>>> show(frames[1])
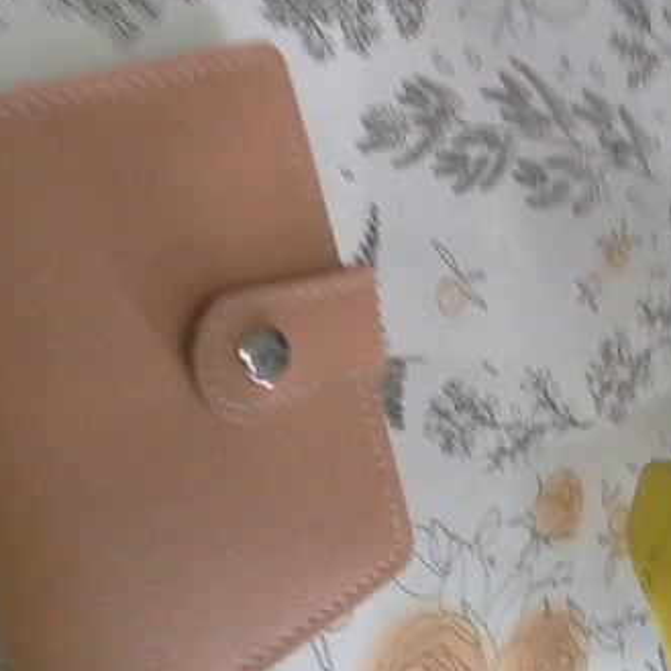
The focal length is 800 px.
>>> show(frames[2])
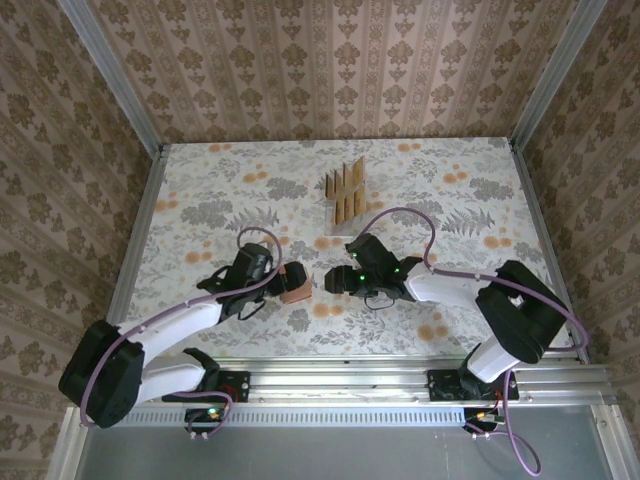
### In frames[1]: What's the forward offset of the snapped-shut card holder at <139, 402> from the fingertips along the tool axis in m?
around 0.030 m

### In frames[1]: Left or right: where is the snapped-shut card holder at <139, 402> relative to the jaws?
left

